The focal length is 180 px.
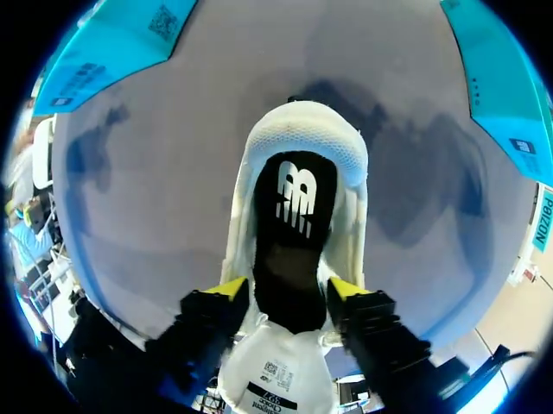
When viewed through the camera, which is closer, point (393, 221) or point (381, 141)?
point (381, 141)

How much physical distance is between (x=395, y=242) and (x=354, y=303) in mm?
154

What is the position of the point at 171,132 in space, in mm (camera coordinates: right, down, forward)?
(-128, -87, 154)

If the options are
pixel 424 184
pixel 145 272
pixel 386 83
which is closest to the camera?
pixel 386 83

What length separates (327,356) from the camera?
0.903 ft

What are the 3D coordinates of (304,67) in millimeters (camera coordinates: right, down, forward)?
(15, -140, 135)

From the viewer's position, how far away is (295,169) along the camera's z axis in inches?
5.02

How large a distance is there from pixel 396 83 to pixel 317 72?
8.8 centimetres

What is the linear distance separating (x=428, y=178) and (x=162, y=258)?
0.360 meters

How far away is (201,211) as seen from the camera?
0.600ft

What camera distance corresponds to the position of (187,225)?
189 mm

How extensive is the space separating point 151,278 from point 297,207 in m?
0.271

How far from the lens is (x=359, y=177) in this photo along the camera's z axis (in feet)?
0.210

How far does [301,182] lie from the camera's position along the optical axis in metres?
0.131

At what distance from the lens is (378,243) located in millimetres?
192

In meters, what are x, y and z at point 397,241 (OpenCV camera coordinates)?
(0.133, 0.036, 0.191)

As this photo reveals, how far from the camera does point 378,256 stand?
0.197 m

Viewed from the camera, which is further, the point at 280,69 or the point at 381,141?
the point at 381,141

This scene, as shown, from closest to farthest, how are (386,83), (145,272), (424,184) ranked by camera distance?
(386,83), (424,184), (145,272)

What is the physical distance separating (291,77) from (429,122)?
6.35 inches

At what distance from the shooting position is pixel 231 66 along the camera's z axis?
133mm

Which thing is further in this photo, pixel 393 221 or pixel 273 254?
pixel 393 221

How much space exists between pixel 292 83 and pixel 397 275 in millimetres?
265
